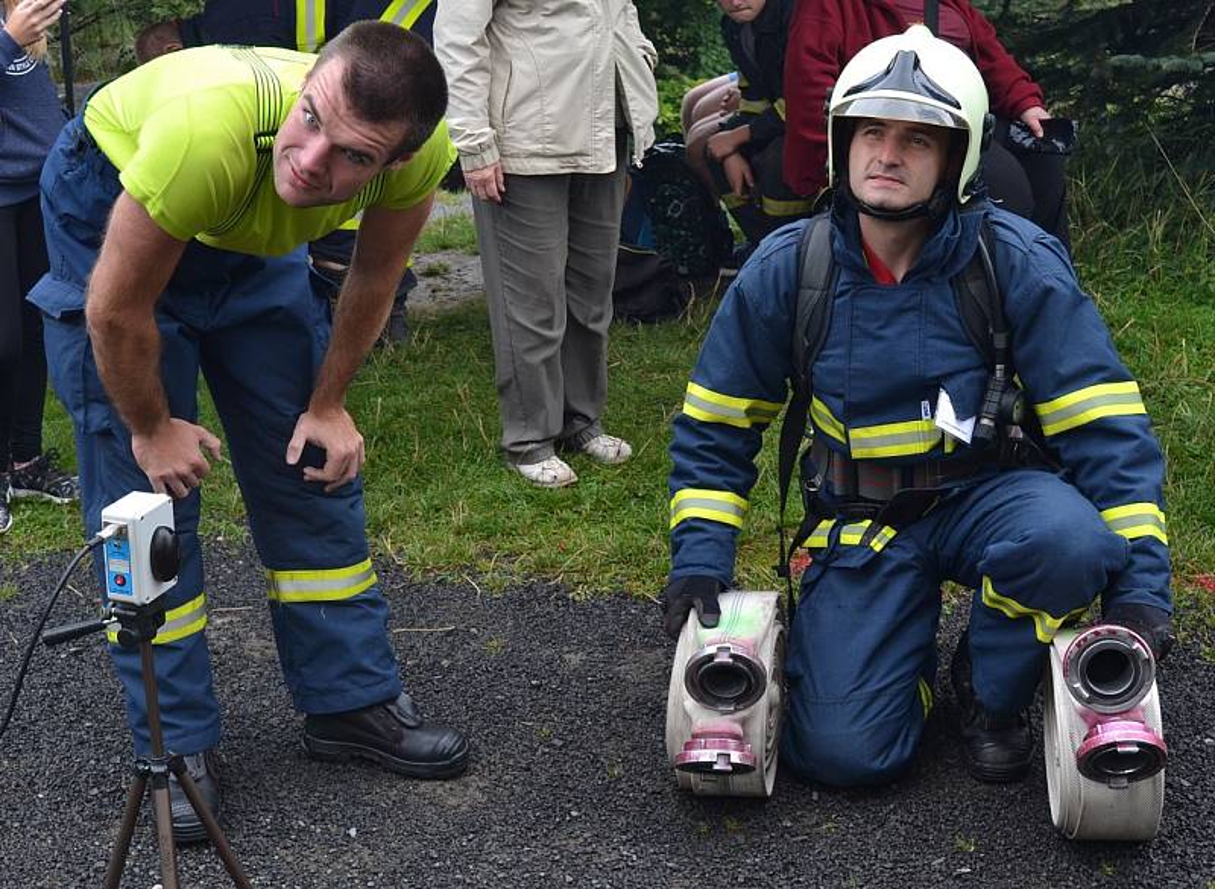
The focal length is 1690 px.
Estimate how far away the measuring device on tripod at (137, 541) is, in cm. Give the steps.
Endpoints: (134, 491), (141, 606)
Actual size ~ 19.4 cm
Size in the image = sqrt((141 - 134)**2 + (606 - 491)**2) = 115 px
Depth = focal length * actual size / size in the image = 1690 * 19.4 / 115 = 285.1 cm
